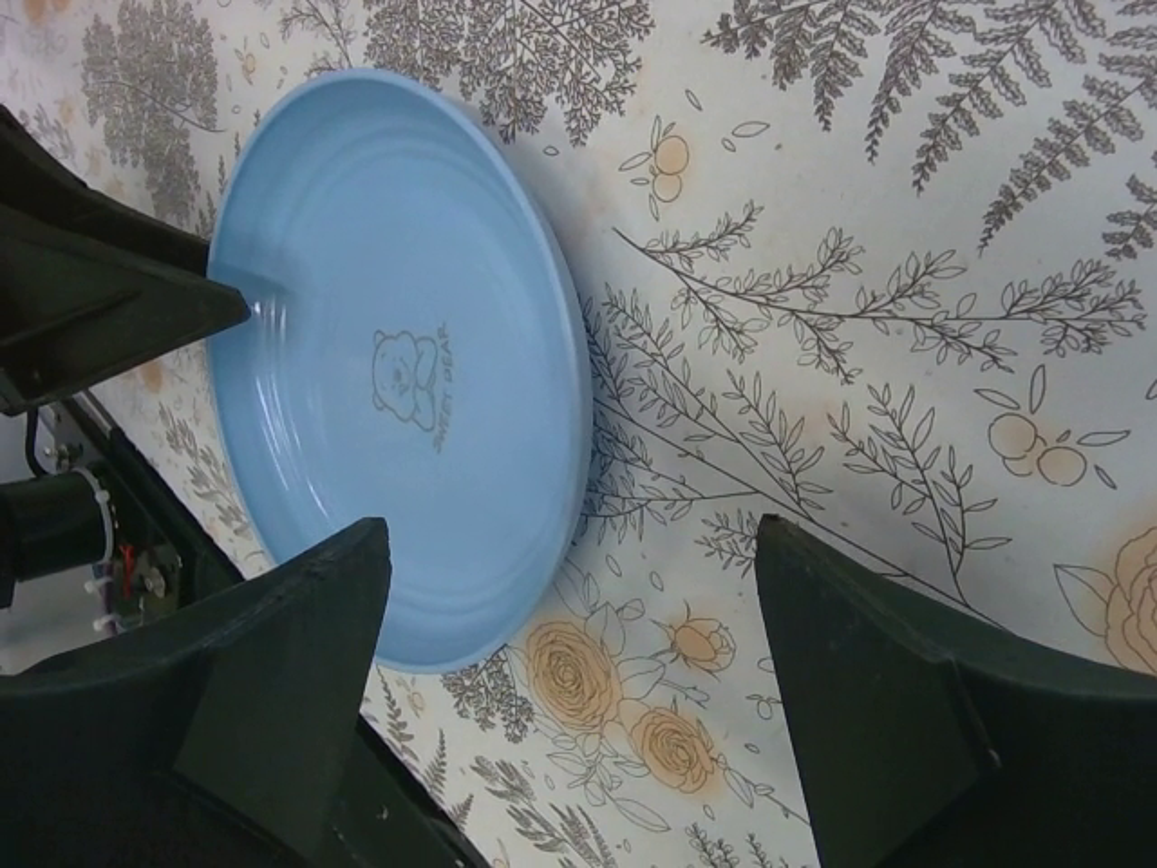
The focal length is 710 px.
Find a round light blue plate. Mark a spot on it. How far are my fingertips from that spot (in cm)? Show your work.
Where the fingertips would meet: pixel (572, 533), depth ≈ 14.9 cm
Round light blue plate: pixel (404, 380), depth ≈ 25.8 cm
Ahead = object depth − fingertip depth = 25.8 − 14.9 = 10.9 cm
Right of the fingertips ≈ -6.2 cm
Down from the fingertips ≈ -4.1 cm
Straight-line distance = √(ahead² + right² + down²) = √(10.9² + (-6.2)² + (-4.1)²) = 13.2 cm
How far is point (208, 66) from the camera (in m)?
0.313
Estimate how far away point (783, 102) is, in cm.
16.4
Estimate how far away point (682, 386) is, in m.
0.193
